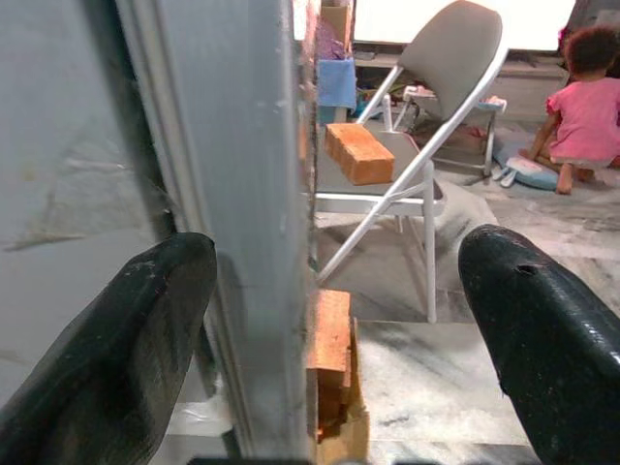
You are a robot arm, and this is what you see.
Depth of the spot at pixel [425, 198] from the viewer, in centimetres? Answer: 82.0 cm
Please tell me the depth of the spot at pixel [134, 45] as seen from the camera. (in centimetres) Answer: 8.7 cm
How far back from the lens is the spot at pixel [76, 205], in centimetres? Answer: 11.0 cm
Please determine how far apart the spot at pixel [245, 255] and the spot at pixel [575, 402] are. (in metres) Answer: 0.089 m
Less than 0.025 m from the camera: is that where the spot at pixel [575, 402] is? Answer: nope
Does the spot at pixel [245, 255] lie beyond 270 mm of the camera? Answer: nope
